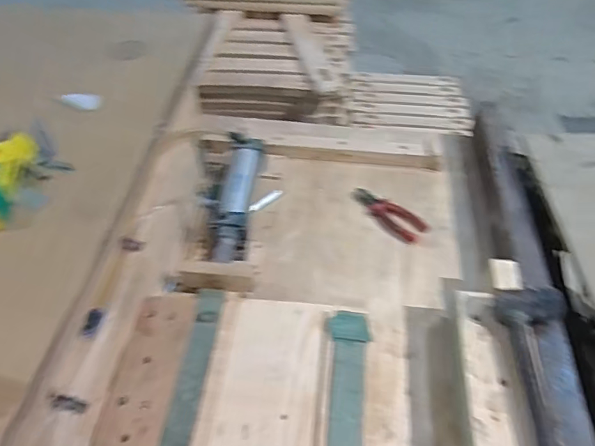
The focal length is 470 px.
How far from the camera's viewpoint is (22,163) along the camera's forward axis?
0.70 metres

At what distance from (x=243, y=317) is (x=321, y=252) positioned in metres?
0.19

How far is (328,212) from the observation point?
89.4 cm

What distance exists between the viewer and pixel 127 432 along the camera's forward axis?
581 millimetres

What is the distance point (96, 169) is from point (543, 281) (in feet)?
2.28

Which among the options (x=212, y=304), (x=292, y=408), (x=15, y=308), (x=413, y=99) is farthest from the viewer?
(x=413, y=99)

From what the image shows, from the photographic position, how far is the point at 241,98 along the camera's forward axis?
1.21m

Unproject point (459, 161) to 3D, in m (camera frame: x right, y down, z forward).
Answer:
(0.343, -0.129, 0.985)

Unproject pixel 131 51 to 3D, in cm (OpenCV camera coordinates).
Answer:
(-34.4, -35.6, 99.5)

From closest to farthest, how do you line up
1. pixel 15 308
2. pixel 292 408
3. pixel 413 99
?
pixel 15 308
pixel 292 408
pixel 413 99

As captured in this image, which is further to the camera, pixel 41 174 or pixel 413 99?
pixel 413 99

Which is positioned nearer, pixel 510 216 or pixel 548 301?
pixel 548 301

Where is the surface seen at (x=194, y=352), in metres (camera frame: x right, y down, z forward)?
(-0.147, 0.186, 0.686)

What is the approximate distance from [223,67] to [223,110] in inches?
4.44

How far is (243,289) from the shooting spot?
2.521 ft

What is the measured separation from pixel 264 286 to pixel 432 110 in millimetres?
1407

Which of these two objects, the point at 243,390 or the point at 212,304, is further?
the point at 212,304

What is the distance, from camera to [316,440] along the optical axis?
2.022ft

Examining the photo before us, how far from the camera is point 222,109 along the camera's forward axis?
3.942ft

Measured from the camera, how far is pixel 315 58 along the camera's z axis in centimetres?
126.6

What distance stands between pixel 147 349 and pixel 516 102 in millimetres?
2336

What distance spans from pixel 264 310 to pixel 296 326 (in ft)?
0.19

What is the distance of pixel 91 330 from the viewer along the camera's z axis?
643mm
